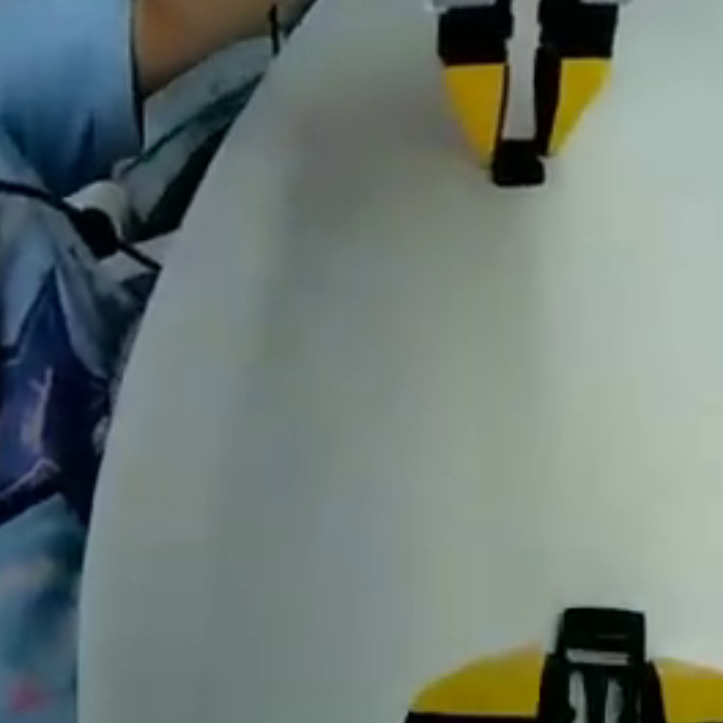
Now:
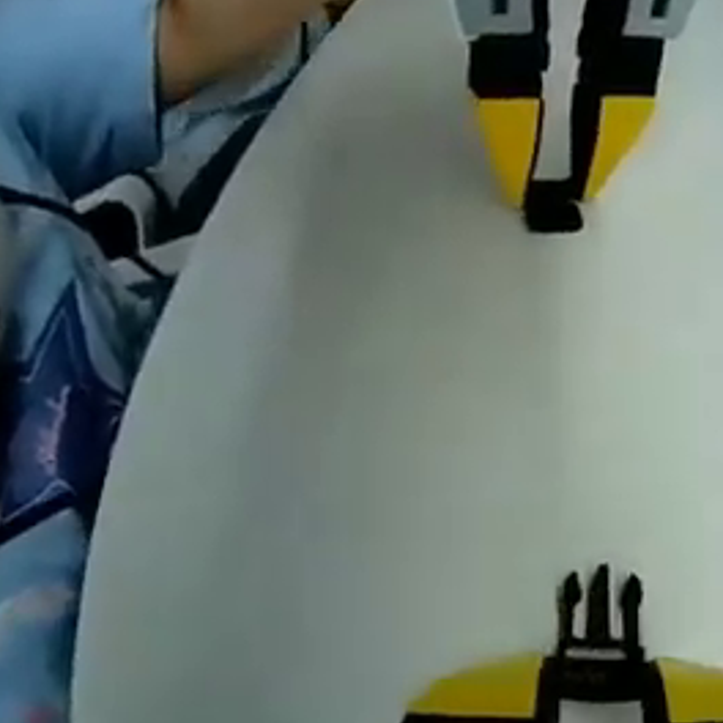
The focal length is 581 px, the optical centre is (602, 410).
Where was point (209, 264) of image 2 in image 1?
[192, 247]
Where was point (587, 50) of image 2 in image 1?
[547, 18]
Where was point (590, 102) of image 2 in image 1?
[551, 65]
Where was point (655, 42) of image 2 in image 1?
[610, 8]
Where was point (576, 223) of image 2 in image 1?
[540, 176]
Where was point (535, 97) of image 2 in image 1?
[500, 62]
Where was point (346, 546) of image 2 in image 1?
[338, 494]
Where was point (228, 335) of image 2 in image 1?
[214, 309]
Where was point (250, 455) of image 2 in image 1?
[241, 418]
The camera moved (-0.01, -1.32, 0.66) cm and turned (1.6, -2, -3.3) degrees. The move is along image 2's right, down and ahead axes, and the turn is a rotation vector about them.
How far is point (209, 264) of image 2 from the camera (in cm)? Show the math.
In image 1: (192, 247)
Lens distortion: too large to triangulate
Depth ≈ 19.3 cm
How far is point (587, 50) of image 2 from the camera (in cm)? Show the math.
In image 1: (547, 18)
Lens distortion: too large to triangulate
Depth ≈ 16.9 cm
